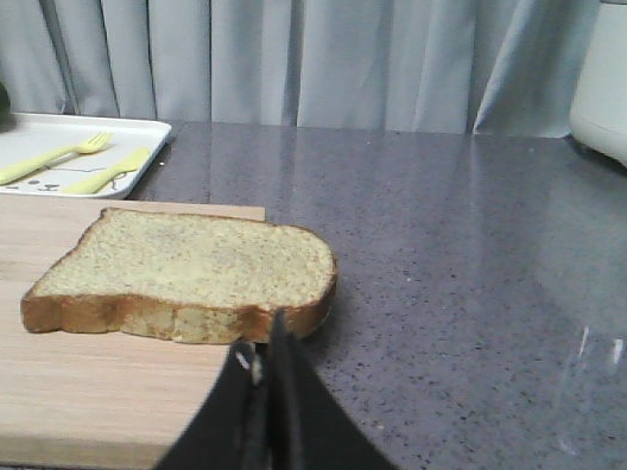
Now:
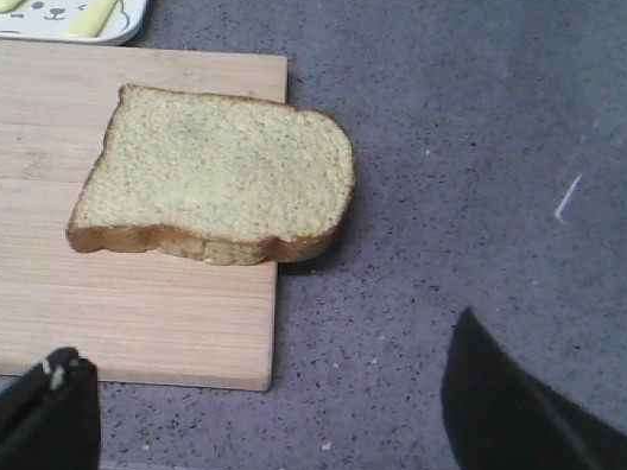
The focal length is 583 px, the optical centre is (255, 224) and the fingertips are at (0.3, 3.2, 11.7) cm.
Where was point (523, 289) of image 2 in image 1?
[533, 385]
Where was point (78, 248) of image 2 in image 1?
[32, 326]
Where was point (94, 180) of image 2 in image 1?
[62, 265]
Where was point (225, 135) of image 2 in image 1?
[203, 238]
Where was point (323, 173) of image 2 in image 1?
[303, 265]
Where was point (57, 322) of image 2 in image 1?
out of view
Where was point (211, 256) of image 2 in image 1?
[182, 332]
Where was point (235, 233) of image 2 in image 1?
[209, 301]
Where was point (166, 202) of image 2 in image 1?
[136, 279]
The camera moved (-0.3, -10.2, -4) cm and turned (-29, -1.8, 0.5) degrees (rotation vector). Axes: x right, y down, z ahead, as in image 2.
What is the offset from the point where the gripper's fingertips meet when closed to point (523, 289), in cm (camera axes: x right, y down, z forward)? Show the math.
In image 1: (533, 385)
Lens distortion: small
With the camera's turn undone = (533, 385) rotated by (29, 1.8, -0.5) degrees = (554, 81)
Parallax in y = 81 - 289 = -208 px
Pixels from centre = 81 - 224 = -143 px
Depth = (focal length * move down - pixels from centre * move ahead) / parallax = (583 * (-10.2) - (-143) * (-4)) / (-208) = (-5946.6 - 572) / (-208) = -6518.6 / (-208) = 31.3 cm
Right of the camera ≈ 14.2 cm
Down from the camera ≈ 3.4 cm
From the fingertips = (right, down, depth) - fingertips = (14.2, 3.4, 31.3) - (0.3, 3.2, 11.7) = (13.9, 0.2, 19.6) cm
Between the fingers? no
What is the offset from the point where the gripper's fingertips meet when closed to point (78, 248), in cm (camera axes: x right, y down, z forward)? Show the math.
In image 1: (32, 326)
Lens distortion: small
With the camera's turn undone = (32, 326) rotated by (29, 1.8, -0.5) degrees = (44, 25)
Parallax in y = 25 - 248 = -223 px
Pixels from centre = 25 - 224 = -199 px
Depth = (focal length * move down - pixels from centre * move ahead) / parallax = (583 * (-10.2) - (-199) * (-4)) / (-223) = (-5946.6 - 796) / (-223) = -6742.6 / (-223) = 30.2 cm
Right of the camera = (x - centre x) * depth / focal length = (78 - 255) * 30.2 / 583 = -9.2 cm
Down from the camera = (y - centre y) * depth / focal length = (248 - 224) * 30.2 / 583 = 1.2 cm
From the fingertips = (right, down, depth) - fingertips = (-9.2, 1.2, 30.2) - (0.3, 3.2, 11.7) = (-9.5, -2.0, 18.5) cm
Between the fingers? no
